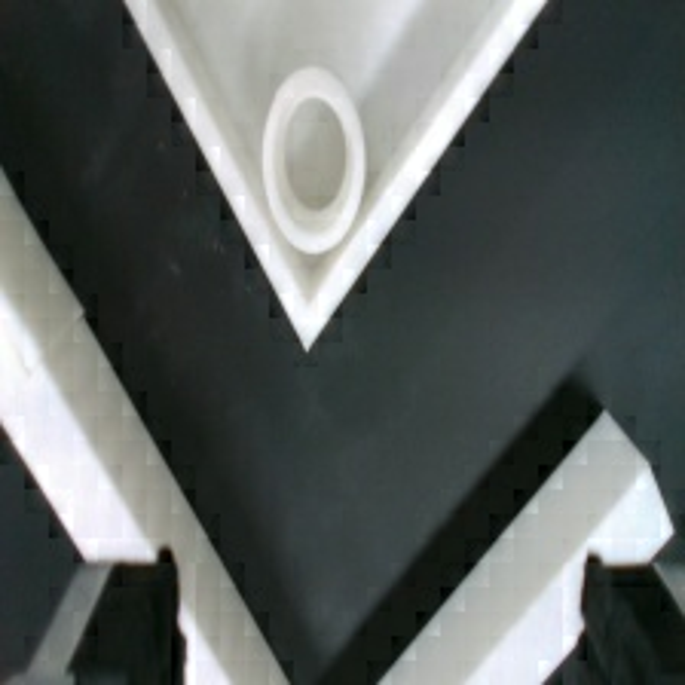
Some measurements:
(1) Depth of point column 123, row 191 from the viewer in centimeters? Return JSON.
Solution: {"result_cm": 17.7}
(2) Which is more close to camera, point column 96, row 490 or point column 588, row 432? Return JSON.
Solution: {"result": "point column 96, row 490"}
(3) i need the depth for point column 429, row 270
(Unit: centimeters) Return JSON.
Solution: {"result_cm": 18.8}
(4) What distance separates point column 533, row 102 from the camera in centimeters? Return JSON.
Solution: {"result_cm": 17.8}
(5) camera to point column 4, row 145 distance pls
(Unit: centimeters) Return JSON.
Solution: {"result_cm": 17.2}
